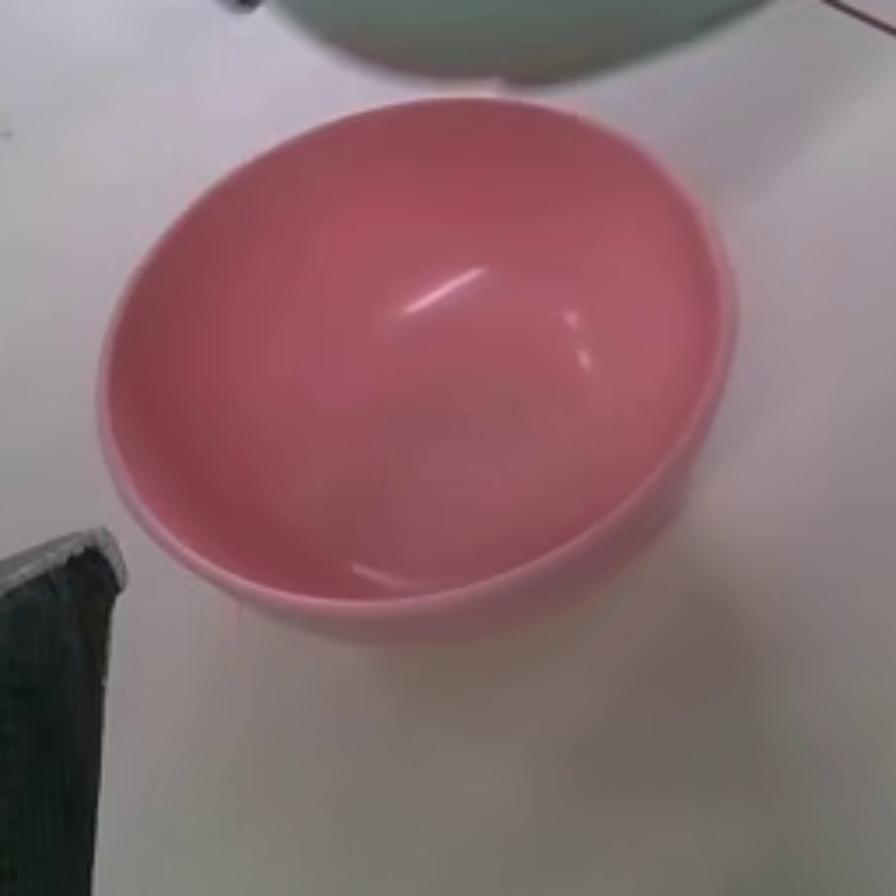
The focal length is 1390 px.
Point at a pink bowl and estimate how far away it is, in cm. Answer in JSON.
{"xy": [418, 365], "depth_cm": 33.4}
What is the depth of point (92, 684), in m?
0.096
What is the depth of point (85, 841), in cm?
9.0
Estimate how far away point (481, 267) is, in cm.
33.6
